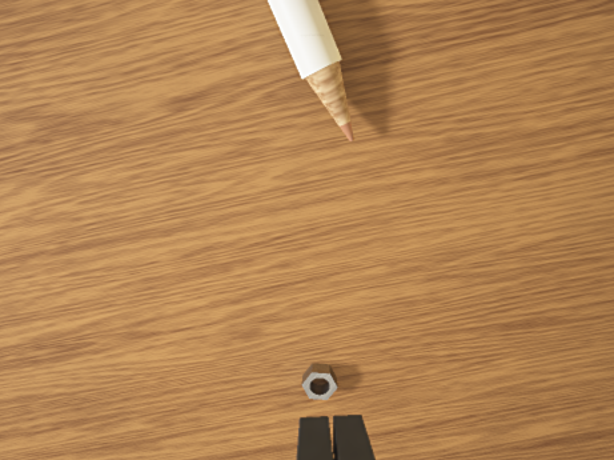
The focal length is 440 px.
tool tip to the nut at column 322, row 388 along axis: 3.9 inches.
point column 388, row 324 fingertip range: 4.2 inches.
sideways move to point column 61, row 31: Left by 4.2 inches.
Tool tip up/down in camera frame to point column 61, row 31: Up.
